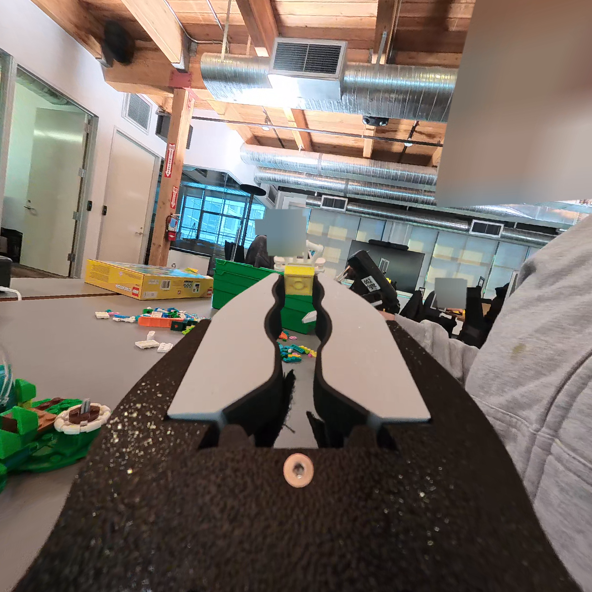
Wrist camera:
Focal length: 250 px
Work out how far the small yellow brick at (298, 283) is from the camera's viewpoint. 0.13 meters
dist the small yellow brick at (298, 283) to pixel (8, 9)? 4.84 meters
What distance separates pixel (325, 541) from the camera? 0.04 meters
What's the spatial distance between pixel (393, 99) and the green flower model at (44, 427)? 3.12 meters
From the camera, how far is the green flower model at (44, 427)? 0.16 meters
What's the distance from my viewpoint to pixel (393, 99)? 2.36 meters
